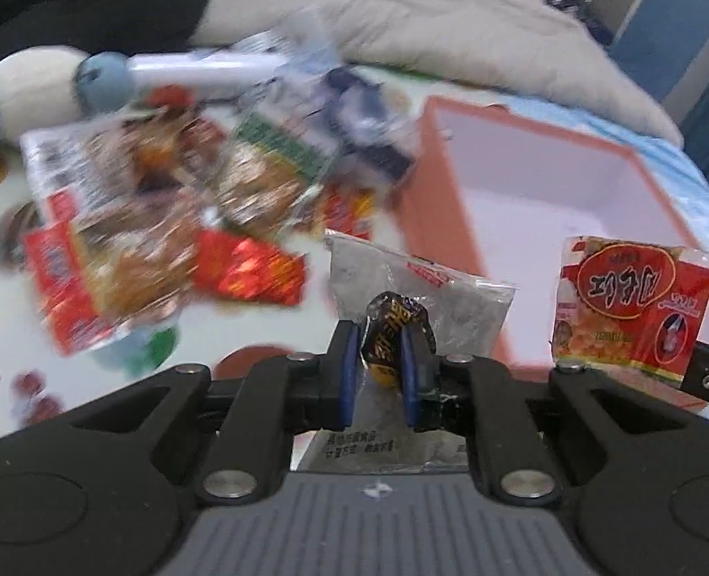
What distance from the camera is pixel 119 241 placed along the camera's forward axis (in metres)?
0.386

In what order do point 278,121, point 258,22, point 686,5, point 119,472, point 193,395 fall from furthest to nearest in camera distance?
point 686,5
point 258,22
point 278,121
point 193,395
point 119,472

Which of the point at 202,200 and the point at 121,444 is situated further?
the point at 202,200

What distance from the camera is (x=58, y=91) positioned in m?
0.400

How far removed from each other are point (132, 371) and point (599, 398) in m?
0.345

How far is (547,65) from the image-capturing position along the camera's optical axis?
0.813m

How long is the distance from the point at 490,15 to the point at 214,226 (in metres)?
0.815

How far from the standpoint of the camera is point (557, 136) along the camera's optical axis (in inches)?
21.83

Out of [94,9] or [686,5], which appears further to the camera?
[686,5]

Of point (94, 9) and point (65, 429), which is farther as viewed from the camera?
point (94, 9)

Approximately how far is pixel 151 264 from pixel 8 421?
177 mm

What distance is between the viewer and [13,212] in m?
0.405

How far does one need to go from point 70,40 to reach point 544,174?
638 mm

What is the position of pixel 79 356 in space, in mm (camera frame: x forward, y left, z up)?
(347, 212, -59)

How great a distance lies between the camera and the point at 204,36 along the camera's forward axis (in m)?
0.633

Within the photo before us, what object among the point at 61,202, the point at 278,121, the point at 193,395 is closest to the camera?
the point at 193,395

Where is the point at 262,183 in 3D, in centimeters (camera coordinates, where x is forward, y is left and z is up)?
(47.0, 8.8, 9.9)

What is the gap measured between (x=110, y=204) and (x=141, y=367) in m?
0.140

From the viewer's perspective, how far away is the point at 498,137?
0.554 metres

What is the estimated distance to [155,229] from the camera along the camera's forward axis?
0.402m

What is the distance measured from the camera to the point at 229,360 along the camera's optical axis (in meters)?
0.388

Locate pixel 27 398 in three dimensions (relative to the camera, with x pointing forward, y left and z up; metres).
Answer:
(0.309, 0.239, -0.090)

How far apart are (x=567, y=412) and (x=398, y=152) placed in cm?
45.4
